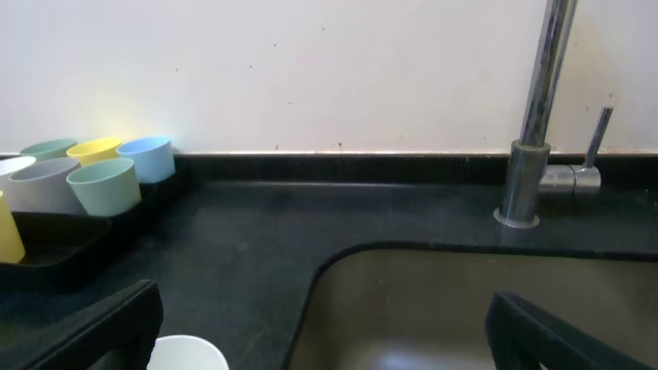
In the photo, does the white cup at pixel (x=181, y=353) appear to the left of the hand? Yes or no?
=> yes
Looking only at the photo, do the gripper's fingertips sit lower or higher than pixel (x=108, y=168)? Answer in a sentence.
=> The gripper's fingertips are lower in the photo.
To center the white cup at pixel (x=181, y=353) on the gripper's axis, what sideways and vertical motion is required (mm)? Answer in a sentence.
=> In the tool frame, pointing the fingers straight at the white cup at pixel (x=181, y=353) calls for a shift of 83 millimeters left and 97 millimeters down.
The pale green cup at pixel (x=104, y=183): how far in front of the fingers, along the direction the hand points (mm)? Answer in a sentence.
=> Projected onto the approach axis, the distance from the fingertips to the pale green cup at pixel (x=104, y=183) comes to 272 millimeters.
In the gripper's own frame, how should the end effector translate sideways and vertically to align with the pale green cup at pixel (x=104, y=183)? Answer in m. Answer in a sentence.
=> The alignment correction needed for the pale green cup at pixel (x=104, y=183) in the gripper frame is 0.268 meters left and 0.108 meters down.
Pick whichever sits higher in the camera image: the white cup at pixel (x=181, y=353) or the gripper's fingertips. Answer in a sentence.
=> The gripper's fingertips are higher in the camera image.
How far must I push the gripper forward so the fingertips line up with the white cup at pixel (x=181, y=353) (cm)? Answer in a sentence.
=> Counting only the direction the gripper points, the white cup at pixel (x=181, y=353) is ahead of the jaw tips by 4.7 centimeters.
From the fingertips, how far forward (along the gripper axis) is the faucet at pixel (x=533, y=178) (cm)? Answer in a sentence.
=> Measured along the approach axis, the fingertips are short of the faucet at pixel (x=533, y=178) by 25.2 centimeters.
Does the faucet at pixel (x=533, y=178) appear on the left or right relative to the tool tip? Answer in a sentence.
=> In this image, the faucet at pixel (x=533, y=178) sits on the gripper's right.
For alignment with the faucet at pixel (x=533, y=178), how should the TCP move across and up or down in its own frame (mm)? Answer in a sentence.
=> In the gripper's frame, pointing the fingers straight at the faucet at pixel (x=533, y=178) calls for a shift of 216 millimeters right and 87 millimeters down.
